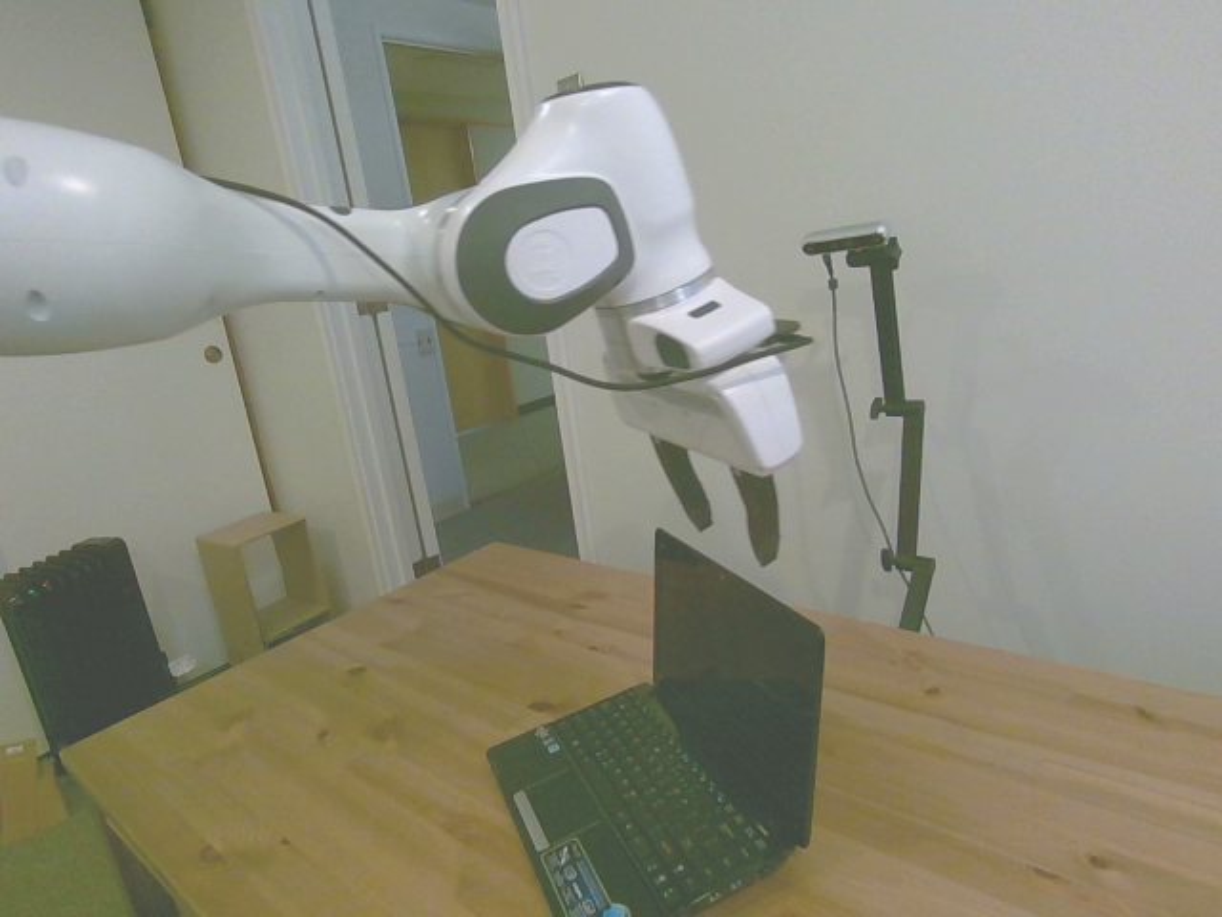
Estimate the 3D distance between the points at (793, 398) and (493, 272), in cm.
20.2
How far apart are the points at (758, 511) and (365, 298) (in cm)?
31.3
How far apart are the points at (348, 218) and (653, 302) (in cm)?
20.8
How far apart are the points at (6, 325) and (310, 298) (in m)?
0.181
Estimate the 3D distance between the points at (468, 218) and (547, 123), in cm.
8.0
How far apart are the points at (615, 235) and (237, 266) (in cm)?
21.9
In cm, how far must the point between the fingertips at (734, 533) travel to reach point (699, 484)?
5.2
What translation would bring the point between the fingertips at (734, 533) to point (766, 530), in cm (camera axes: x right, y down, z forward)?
1.5, -0.8, -5.4
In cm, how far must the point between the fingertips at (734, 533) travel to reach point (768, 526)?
5.8
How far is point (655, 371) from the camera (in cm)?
52.9
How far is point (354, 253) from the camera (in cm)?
49.9
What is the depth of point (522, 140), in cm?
45.4
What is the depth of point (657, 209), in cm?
46.8
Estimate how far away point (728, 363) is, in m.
0.473
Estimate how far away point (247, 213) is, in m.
0.446
